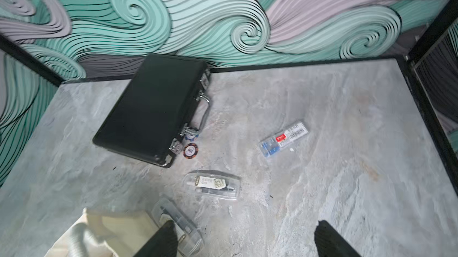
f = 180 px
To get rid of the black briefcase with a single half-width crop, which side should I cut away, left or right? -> Left.
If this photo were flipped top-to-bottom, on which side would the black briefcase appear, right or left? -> Left.
